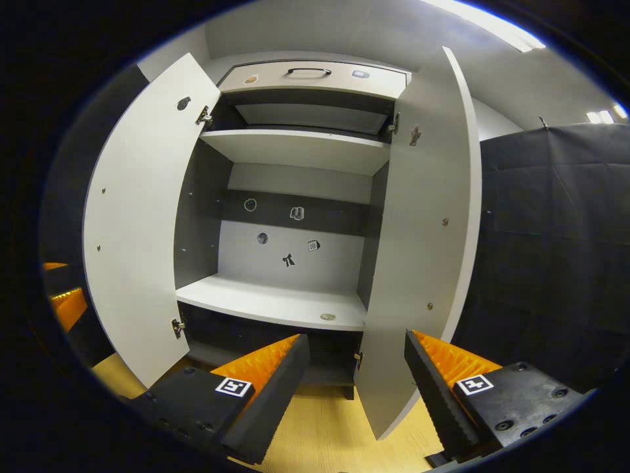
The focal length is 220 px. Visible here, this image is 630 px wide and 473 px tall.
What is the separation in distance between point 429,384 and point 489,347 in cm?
110.6

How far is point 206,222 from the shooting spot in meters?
0.561

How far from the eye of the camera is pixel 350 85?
0.373 m

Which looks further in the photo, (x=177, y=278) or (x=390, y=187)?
(x=177, y=278)

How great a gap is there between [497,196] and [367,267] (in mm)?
886

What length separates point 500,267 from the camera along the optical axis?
0.707m

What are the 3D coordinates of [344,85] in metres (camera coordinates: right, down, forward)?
(0.048, -0.408, 0.374)

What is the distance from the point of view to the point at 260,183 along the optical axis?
643mm

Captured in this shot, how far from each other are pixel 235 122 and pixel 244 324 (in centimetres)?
77.6

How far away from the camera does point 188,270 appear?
1.593 feet

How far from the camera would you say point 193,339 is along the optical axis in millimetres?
492

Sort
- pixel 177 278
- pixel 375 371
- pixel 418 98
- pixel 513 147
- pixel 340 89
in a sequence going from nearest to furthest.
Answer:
pixel 418 98
pixel 375 371
pixel 340 89
pixel 177 278
pixel 513 147

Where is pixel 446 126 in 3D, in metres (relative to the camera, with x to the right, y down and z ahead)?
(0.144, -0.149, 0.177)

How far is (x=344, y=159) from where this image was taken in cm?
51.2

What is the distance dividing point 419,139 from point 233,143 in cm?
44.2

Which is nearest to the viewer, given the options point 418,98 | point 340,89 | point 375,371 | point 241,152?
point 418,98

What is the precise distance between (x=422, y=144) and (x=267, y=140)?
35.0 centimetres

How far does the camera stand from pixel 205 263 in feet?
1.896

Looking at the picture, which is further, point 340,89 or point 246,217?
point 246,217

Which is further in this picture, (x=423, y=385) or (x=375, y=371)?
(x=375, y=371)

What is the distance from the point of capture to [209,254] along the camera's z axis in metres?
0.594

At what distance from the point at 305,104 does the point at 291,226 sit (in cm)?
41.5

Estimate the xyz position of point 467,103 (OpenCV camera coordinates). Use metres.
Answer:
(0.152, -0.167, 0.136)
